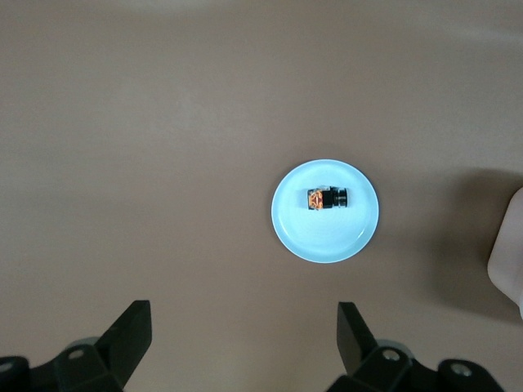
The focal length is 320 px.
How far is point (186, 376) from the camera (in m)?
0.659
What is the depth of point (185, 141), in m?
0.582
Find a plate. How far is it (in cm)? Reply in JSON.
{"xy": [324, 236], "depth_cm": 57.1}
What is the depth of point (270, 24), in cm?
53.3
